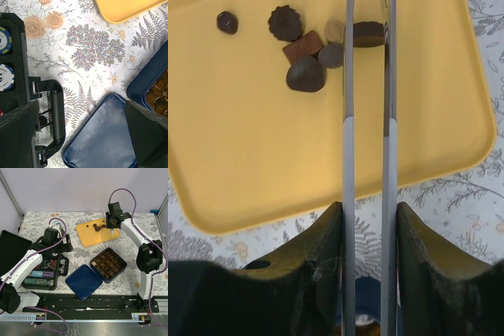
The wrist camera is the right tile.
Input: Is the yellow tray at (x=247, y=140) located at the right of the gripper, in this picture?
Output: No.
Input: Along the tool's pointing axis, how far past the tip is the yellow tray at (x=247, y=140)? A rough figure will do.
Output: I'd say 5 in.
